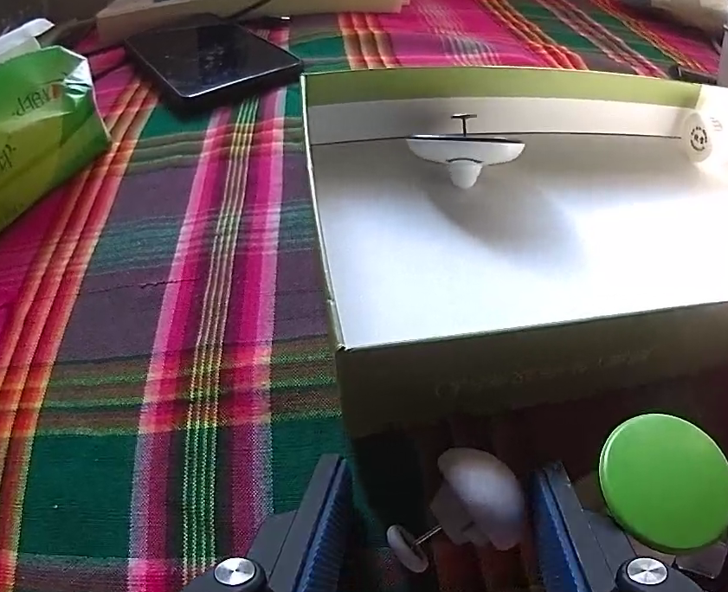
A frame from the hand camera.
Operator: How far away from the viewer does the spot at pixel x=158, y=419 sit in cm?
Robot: 13.9 cm.
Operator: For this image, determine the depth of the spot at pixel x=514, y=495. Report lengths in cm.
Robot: 10.0 cm.
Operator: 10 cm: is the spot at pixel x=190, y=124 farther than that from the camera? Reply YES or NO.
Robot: YES.
